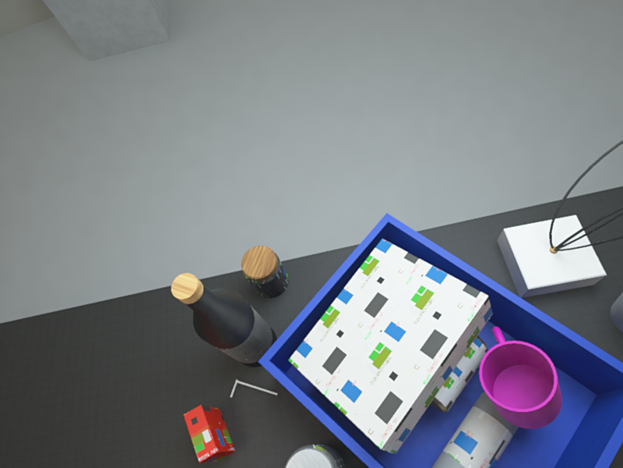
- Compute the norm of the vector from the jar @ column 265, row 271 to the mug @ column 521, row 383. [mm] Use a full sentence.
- The jar @ column 265, row 271 and the mug @ column 521, row 383 sit about 401 mm from each other.
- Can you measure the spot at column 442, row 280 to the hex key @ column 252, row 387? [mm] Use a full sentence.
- The spot at column 442, row 280 and the hex key @ column 252, row 387 sit about 357 mm from each other.
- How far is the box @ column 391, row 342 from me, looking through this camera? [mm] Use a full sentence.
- The range from the camera to the box @ column 391, row 342 is 543 mm.
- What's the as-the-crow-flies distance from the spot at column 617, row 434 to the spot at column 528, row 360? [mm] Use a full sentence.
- In the real scene, the spot at column 617, row 434 and the spot at column 528, row 360 are separated by 118 mm, point to point.
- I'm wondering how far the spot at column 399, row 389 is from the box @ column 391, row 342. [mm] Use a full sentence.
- The box @ column 391, row 342 and the spot at column 399, row 389 sit about 60 mm from each other.
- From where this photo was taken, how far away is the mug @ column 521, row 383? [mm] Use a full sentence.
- From the look of it, the mug @ column 521, row 383 is 566 mm from the camera.
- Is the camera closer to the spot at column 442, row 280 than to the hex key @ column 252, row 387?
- yep
